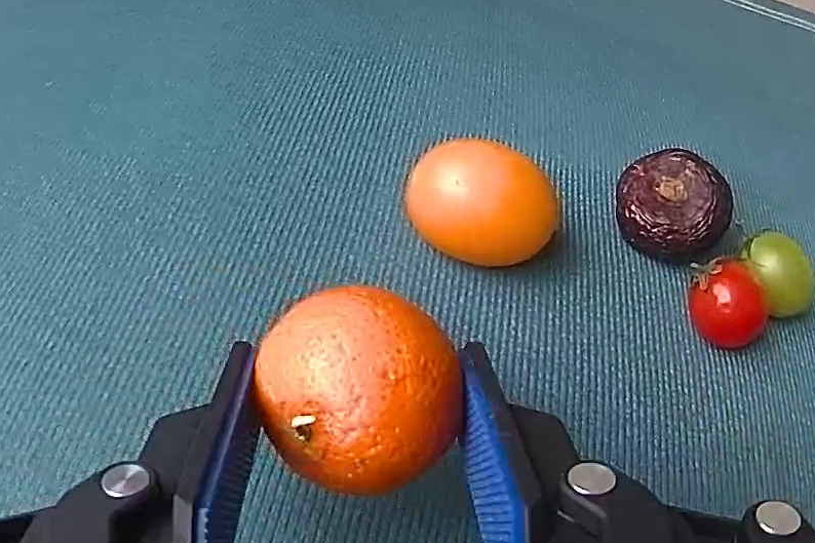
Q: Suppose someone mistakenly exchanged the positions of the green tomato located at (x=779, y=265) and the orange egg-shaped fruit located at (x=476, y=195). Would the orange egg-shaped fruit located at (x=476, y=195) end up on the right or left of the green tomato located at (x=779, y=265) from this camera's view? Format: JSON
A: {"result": "right"}
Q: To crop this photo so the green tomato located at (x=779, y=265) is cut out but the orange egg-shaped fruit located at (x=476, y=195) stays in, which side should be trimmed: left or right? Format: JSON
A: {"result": "right"}
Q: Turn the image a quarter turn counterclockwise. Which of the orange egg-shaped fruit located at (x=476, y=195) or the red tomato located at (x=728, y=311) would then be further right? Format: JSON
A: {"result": "the red tomato"}
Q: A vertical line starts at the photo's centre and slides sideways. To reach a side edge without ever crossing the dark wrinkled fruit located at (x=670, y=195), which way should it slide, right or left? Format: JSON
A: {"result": "left"}
